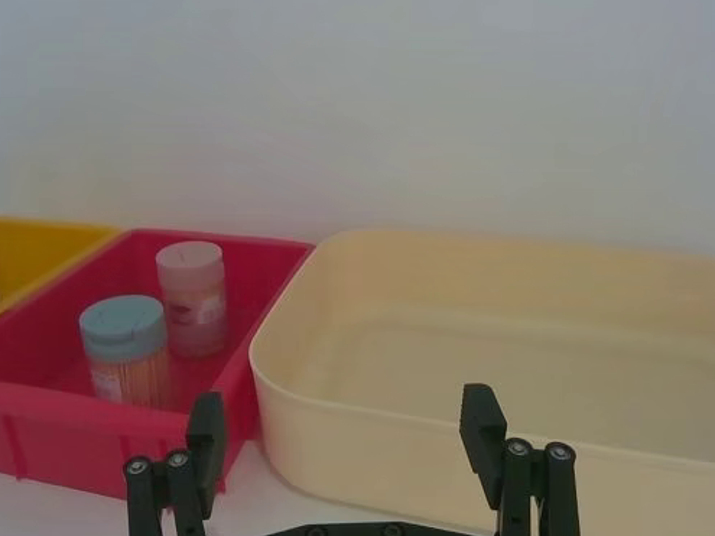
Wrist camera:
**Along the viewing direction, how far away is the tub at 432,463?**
Roughly 11 inches from the viewpoint.

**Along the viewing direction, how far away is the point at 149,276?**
Roughly 20 inches from the viewpoint.

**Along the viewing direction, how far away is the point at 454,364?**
Roughly 18 inches from the viewpoint.

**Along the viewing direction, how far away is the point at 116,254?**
Roughly 18 inches from the viewpoint.

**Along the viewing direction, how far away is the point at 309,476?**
Roughly 13 inches from the viewpoint.

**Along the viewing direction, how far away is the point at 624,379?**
Roughly 17 inches from the viewpoint.

